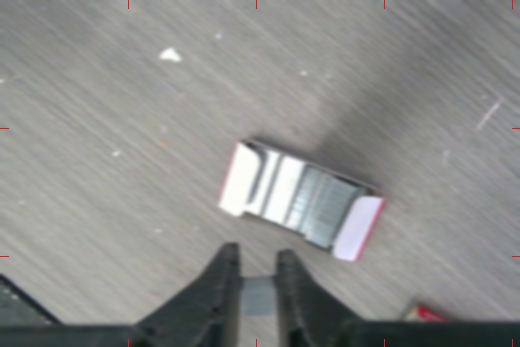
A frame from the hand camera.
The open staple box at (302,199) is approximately 3.5cm in width.
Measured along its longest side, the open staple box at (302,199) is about 7.5cm.
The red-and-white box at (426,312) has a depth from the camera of 21.7cm.
